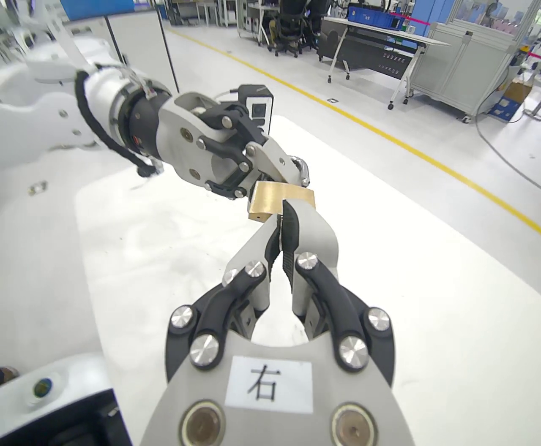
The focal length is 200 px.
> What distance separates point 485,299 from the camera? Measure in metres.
Estimated at 0.299 m.
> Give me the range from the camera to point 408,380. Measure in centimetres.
Its depth is about 23.7 cm.
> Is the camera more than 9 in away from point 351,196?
yes
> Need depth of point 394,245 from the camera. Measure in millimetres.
It's 363 mm away.
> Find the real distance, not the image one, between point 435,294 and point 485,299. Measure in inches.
I'd say 3.4 in.
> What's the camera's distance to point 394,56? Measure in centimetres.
226.1 cm from the camera.
